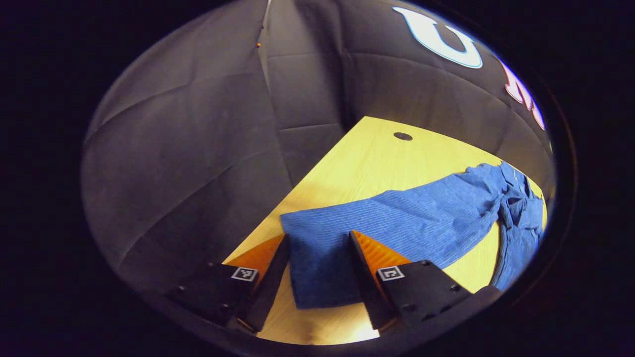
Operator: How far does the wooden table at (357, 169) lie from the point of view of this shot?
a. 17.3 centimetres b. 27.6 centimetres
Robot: b. 27.6 centimetres
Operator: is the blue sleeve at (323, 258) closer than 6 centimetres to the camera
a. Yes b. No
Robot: b. No
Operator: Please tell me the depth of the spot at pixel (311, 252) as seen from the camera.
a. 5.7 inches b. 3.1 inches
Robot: a. 5.7 inches
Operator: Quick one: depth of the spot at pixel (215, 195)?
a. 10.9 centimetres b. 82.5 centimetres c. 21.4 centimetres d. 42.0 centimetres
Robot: d. 42.0 centimetres
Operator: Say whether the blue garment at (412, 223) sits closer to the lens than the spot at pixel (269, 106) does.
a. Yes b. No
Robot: a. Yes
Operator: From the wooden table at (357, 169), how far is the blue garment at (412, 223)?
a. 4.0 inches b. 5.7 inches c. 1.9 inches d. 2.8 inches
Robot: b. 5.7 inches
